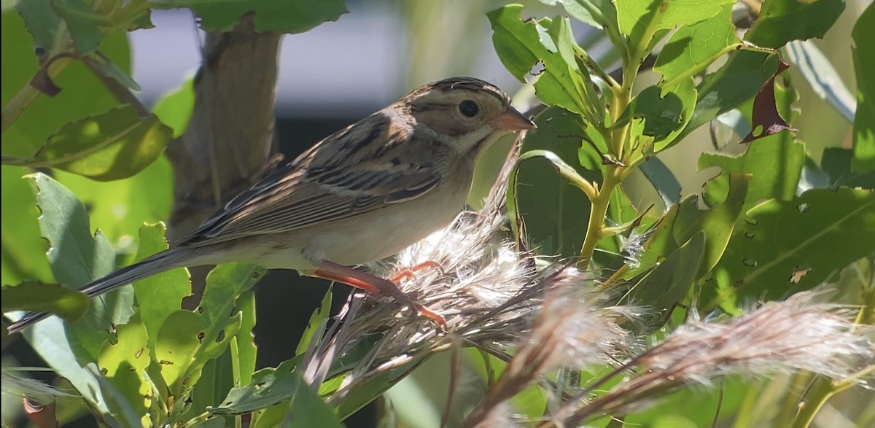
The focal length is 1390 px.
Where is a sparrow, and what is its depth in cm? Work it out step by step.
Location: (350, 195)
Opposite edges: (9, 331), (525, 117)
Span in the image = √((525 − 9)² + (331 − 117)²) = 559 px
Physical span ≈ 14.2 cm
Distance from the camera = focal length × physical span ÷ span in the image = 1390 × 14.2 ÷ 559 = 35.3 cm
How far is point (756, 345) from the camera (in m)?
0.220
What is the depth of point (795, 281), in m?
0.272
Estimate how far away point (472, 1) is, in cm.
34.9
